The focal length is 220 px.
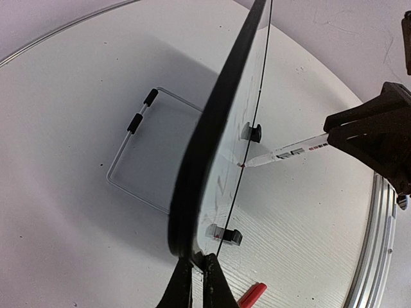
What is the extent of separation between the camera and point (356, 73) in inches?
20.54

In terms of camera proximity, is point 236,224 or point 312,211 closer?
point 236,224

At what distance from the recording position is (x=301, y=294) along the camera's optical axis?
0.235 meters

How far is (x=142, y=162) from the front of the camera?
26.3cm

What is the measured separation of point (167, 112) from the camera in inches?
12.12

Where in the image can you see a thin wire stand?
[135, 123]

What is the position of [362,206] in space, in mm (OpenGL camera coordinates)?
(324, -112, -343)

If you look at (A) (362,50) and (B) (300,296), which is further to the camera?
(A) (362,50)

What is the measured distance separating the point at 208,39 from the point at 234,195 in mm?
332

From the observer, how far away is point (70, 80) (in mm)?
287

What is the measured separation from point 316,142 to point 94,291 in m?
0.262

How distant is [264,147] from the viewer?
0.331 meters

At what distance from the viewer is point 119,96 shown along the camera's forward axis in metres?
0.298

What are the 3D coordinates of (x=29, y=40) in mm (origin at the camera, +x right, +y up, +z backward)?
(-344, 221, -307)

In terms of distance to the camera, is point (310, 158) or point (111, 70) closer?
point (111, 70)

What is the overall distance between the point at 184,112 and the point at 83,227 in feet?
0.682

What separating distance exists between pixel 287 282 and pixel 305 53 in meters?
0.588

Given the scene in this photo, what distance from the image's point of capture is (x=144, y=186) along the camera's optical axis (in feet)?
0.821
